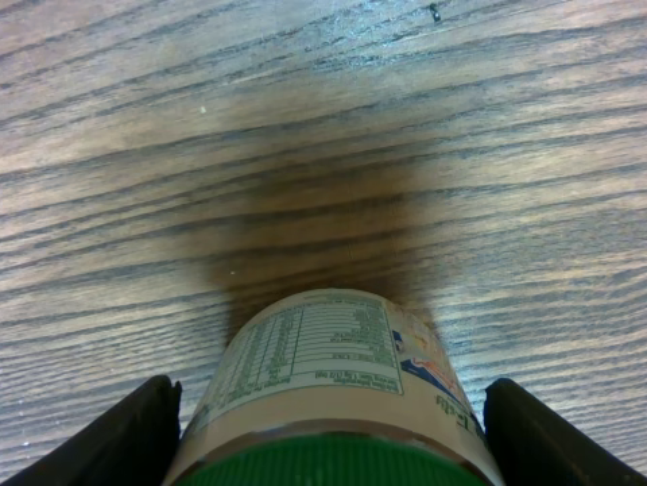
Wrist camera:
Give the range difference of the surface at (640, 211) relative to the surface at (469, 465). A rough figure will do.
5cm
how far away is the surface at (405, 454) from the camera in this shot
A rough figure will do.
6cm
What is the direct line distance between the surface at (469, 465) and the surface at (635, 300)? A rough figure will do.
9cm
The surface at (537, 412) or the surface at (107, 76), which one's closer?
the surface at (537, 412)
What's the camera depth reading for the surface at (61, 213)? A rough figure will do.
12cm
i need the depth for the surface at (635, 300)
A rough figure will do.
12cm
